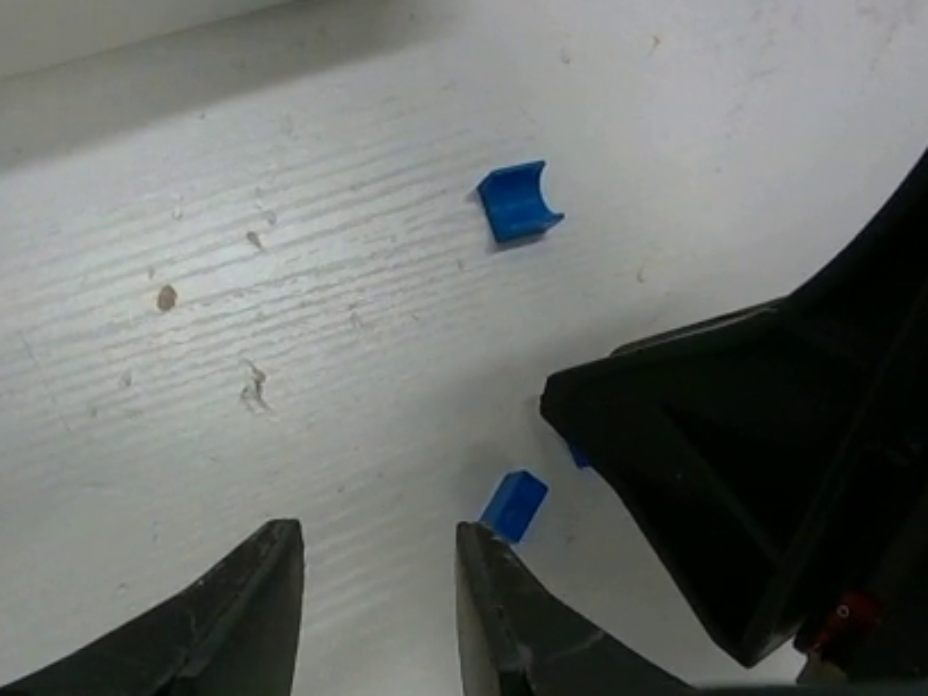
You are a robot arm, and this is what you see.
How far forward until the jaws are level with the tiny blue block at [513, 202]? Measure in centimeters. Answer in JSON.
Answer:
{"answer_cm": 10.6}
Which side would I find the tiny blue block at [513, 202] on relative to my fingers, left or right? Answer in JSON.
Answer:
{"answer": "right"}
